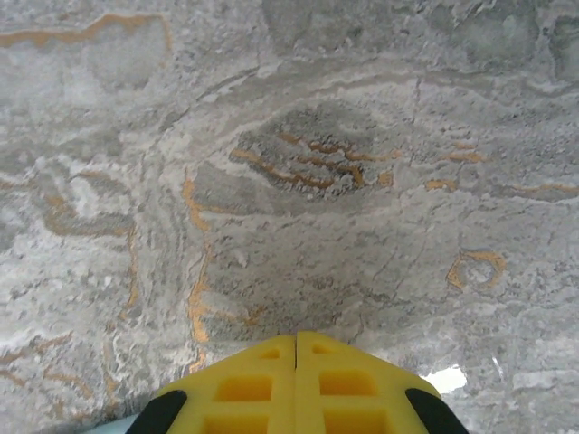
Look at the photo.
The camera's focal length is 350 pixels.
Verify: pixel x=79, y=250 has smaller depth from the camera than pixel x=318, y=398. nope
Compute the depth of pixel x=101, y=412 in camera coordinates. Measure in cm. Roughly 10.5 centimeters.
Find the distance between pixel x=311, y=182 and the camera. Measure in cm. Depth: 9.0 centimeters.
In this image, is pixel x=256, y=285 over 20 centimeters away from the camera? nope
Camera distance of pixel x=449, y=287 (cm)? Around 9.2 centimeters.
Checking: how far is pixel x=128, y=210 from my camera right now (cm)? Roughly 9.4 centimeters.
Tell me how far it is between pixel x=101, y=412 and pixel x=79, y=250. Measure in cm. Roughly 5.1 centimeters.
